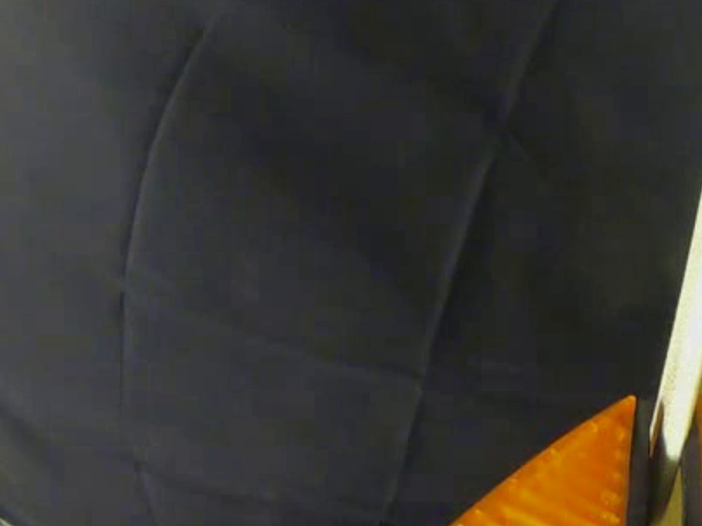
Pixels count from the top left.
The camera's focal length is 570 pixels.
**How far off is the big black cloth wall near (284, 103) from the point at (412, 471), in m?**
0.518 metres or so.

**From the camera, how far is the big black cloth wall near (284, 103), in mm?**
Maybe 612 millimetres.

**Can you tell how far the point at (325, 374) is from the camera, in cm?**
67.8 centimetres.

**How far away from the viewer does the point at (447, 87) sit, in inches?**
Somewhere near 23.1 inches.

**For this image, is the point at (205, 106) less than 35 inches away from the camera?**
Yep

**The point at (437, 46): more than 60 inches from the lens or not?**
Nope

